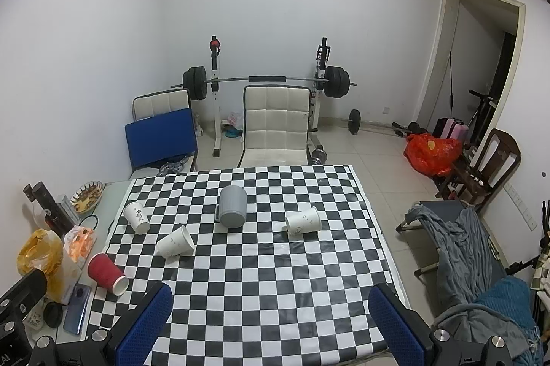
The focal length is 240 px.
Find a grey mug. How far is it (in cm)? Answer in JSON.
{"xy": [232, 205], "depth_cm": 66.3}
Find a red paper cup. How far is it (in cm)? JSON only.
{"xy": [107, 273], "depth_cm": 50.8}
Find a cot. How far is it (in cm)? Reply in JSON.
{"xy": [445, 209], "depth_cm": 145.3}
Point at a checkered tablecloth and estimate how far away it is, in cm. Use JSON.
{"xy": [257, 294], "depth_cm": 57.6}
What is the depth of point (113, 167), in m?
1.125
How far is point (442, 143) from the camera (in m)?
1.896
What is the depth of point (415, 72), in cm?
213.3
